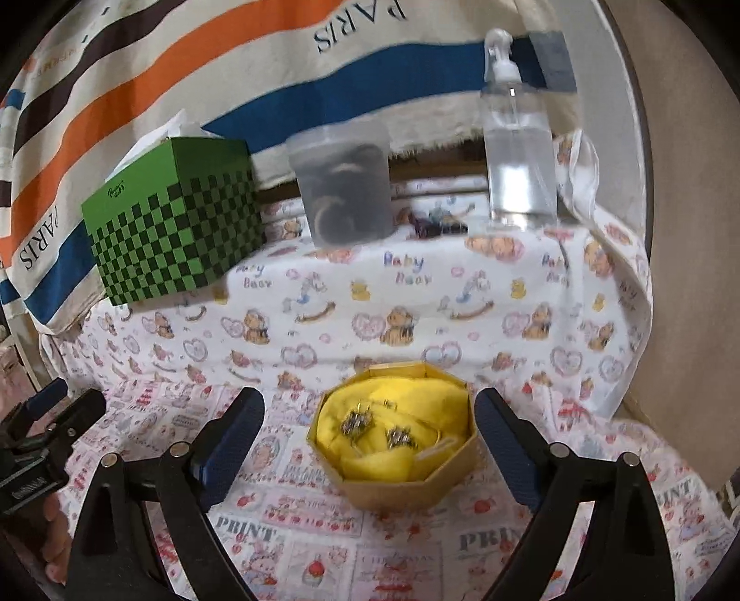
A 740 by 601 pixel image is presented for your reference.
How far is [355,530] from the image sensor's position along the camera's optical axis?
0.491ft

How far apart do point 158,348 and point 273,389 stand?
172mm

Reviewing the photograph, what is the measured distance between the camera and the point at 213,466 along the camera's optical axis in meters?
0.063

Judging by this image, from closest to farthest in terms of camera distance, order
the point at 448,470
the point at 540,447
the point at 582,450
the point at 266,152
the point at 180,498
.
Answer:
the point at 180,498 < the point at 540,447 < the point at 448,470 < the point at 582,450 < the point at 266,152

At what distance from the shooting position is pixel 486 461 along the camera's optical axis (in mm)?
183

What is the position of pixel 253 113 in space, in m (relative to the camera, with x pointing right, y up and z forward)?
(-0.132, 0.223, 0.244)

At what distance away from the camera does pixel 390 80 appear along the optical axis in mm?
213

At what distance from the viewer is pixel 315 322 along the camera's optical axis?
0.814 ft

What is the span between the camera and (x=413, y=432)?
0.207 m

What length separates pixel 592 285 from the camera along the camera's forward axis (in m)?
0.207

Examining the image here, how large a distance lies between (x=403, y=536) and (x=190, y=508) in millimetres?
153

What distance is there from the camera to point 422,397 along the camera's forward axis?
8.96 inches

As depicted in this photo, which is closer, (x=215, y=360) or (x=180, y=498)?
(x=180, y=498)

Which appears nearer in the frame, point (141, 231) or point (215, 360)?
point (141, 231)

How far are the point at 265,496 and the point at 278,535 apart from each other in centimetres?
3.8

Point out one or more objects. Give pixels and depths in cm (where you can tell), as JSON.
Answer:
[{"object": "octagonal tan box", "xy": [398, 486], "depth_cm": 14.2}, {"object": "wall", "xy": [685, 231]}]

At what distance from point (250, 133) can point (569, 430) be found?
452mm

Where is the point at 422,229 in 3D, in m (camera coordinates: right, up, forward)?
(0.044, 0.069, 0.229)
